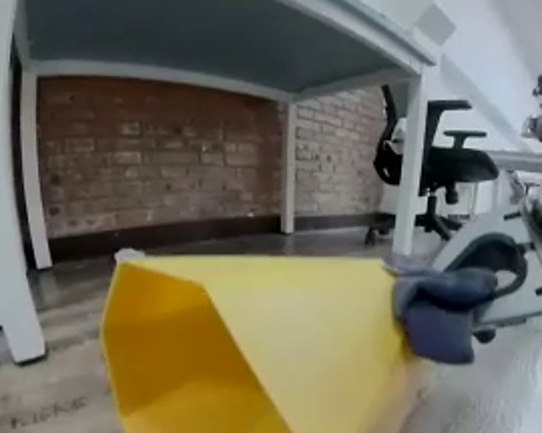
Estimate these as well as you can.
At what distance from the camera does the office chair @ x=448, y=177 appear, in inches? ~49.4 in.
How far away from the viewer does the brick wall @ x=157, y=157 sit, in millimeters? ~1276 mm.
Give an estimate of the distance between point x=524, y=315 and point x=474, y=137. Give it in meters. ~1.677 m.
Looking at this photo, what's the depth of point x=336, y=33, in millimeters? ~811 mm.
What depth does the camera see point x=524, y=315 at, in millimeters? ~169 mm.
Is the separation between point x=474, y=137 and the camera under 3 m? Yes.
